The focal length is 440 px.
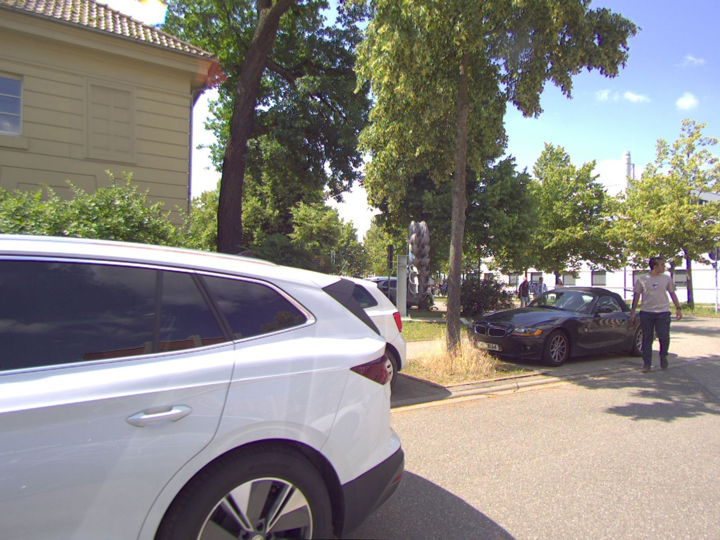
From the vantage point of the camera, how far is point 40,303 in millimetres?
1606

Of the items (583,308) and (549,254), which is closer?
(583,308)

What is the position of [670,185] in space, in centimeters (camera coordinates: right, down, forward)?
(1451, -382, 2140)

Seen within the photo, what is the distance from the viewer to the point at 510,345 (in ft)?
25.1

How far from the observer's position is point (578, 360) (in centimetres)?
780

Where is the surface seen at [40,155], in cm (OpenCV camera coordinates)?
(-854, -293, 1153)

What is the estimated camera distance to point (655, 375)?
22.7 ft

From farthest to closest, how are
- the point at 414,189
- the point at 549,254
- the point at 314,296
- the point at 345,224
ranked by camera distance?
the point at 345,224
the point at 549,254
the point at 414,189
the point at 314,296

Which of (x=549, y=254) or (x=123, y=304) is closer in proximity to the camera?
(x=123, y=304)

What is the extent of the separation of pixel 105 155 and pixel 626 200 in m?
24.3

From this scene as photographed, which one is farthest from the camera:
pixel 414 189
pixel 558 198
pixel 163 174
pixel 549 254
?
pixel 549 254

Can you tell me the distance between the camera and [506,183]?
1634cm

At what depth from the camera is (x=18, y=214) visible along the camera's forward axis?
7.41m

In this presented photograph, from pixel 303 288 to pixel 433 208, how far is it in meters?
17.4

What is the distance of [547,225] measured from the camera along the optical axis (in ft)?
89.4

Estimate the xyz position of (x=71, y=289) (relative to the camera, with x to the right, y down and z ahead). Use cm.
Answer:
(-115, 8, 172)

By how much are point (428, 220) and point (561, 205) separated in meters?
12.7

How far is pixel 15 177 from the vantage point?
36.8 ft

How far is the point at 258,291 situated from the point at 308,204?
2808 cm

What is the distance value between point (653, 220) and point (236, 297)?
23741mm

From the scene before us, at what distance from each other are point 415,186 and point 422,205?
252 cm

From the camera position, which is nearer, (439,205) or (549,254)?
(439,205)

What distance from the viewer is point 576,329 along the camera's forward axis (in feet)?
26.5
